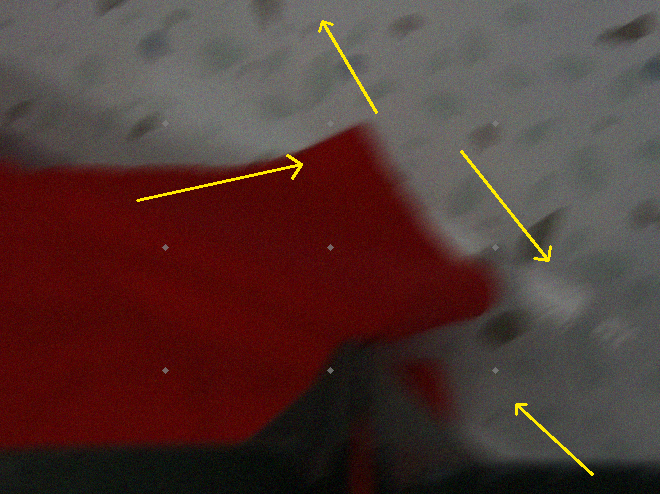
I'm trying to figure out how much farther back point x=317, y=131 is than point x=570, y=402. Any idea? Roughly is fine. Around 4 cm
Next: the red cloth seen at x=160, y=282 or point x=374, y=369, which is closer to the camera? Point x=374, y=369
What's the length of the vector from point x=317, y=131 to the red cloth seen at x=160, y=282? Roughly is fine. Around 10 cm
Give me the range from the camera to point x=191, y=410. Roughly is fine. Around 27 cm
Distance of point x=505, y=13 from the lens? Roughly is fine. Around 25 cm
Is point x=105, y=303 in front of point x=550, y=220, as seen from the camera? No
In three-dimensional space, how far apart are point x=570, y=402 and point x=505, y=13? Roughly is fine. Around 18 cm
